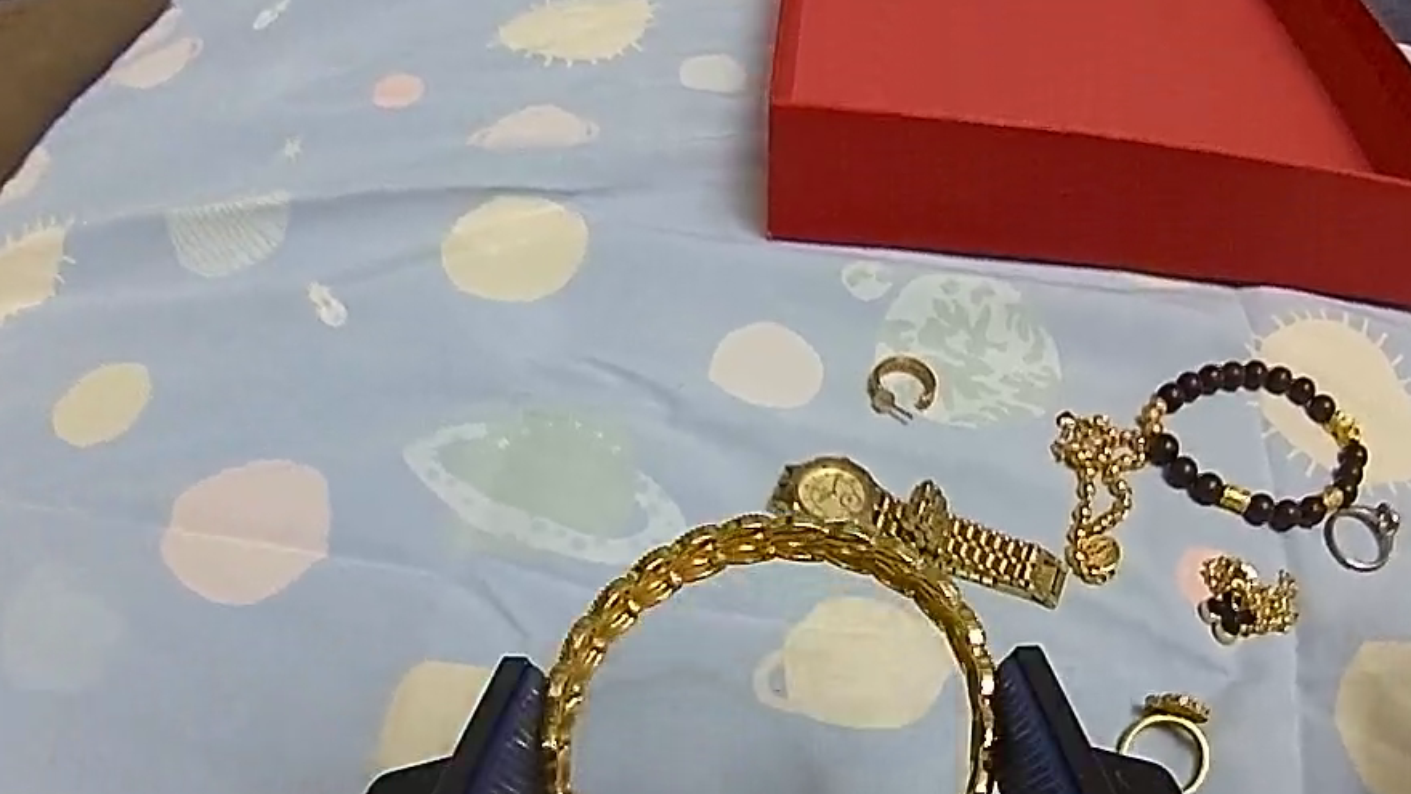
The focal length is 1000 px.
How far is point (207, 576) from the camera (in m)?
0.21
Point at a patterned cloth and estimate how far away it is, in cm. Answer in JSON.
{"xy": [64, 560], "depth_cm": 21.2}
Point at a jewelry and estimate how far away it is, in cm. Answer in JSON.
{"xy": [831, 488], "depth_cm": 23.6}
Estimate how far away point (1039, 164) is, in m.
0.26
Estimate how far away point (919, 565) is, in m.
0.13
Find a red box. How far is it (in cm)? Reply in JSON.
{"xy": [1017, 61], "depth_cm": 36.8}
